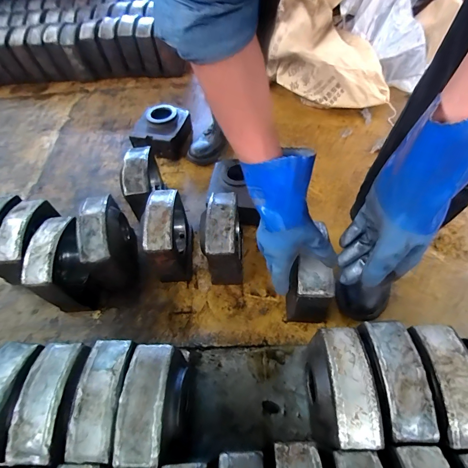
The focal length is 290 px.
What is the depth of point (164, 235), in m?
0.624
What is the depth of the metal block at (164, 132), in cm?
96.4
